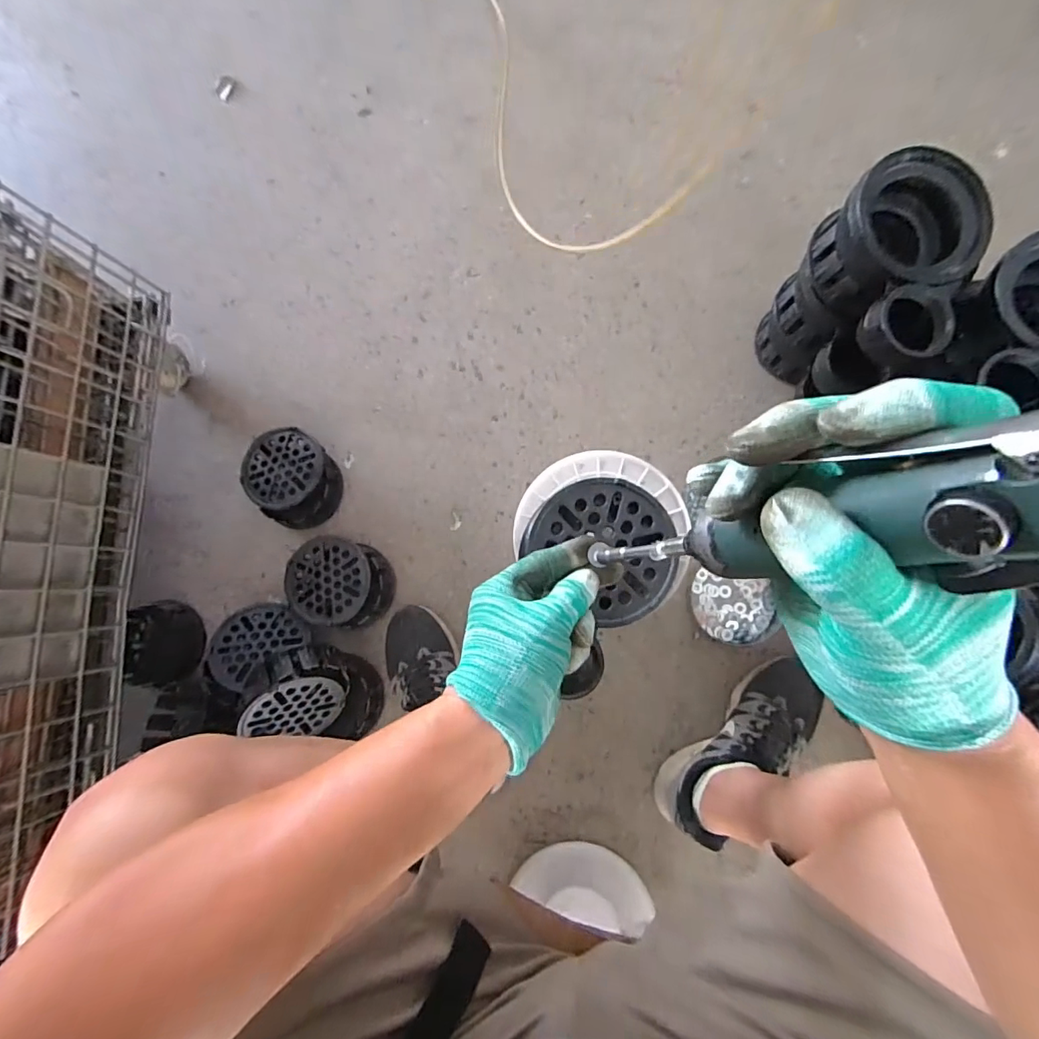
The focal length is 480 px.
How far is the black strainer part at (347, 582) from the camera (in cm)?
74.9
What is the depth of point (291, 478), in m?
0.751
